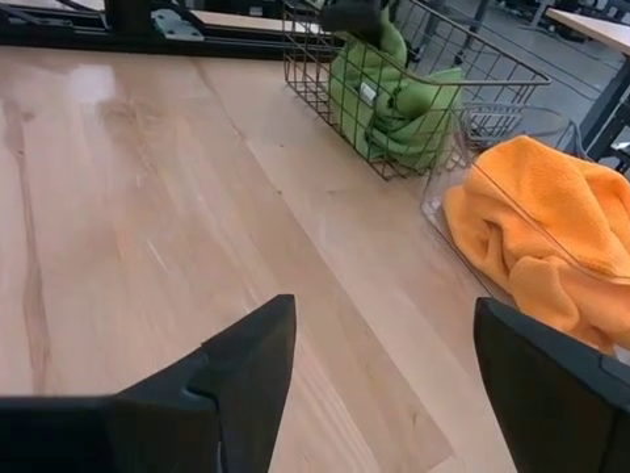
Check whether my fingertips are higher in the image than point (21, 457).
yes
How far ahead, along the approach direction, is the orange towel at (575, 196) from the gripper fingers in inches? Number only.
8.8
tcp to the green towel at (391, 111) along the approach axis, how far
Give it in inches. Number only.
14.8
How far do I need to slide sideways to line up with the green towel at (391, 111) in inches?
right 1.3
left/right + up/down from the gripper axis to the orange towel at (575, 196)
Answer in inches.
right 6.5, then down 1.1
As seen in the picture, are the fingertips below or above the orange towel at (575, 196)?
below
